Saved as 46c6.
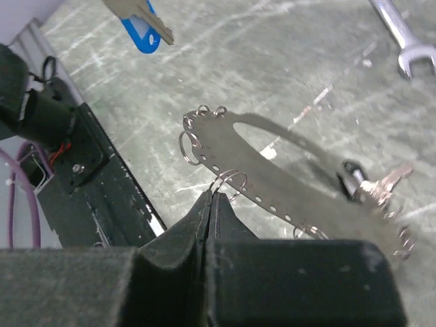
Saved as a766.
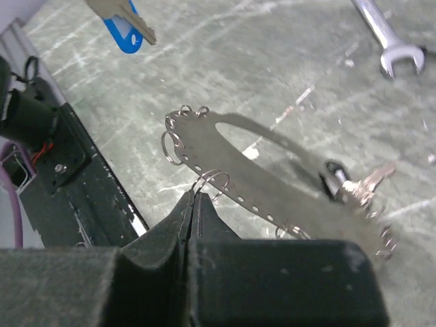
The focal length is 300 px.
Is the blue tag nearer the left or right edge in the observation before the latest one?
left

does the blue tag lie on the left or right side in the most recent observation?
left

